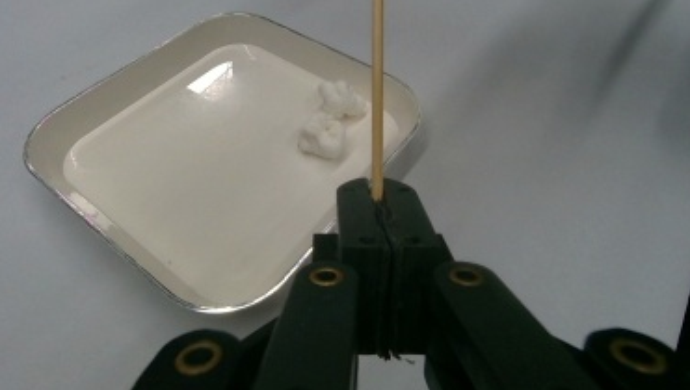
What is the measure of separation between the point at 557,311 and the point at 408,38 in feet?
0.612

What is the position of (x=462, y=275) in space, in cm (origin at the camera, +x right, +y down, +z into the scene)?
(2.1, 1.5, 7.4)

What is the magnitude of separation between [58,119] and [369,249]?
0.630ft

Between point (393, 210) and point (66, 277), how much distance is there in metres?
0.151

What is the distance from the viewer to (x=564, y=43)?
26.6cm

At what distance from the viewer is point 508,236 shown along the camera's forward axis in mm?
183

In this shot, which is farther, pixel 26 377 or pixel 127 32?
pixel 127 32

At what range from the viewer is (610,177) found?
0.204m

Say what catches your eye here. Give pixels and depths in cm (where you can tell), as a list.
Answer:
- tray (56, 138): 19.3 cm
- thin wooden skewer (378, 78)

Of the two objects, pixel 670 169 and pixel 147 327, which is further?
pixel 670 169

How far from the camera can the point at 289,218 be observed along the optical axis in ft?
0.601

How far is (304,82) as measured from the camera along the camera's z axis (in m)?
0.235

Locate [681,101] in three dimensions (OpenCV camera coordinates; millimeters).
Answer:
(194, -54, 237)

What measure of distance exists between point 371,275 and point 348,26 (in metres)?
0.232

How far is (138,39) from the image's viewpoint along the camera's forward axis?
25.8 centimetres

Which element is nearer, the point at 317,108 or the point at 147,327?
the point at 147,327

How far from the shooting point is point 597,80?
0.805ft

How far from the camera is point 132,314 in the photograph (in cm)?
15.8
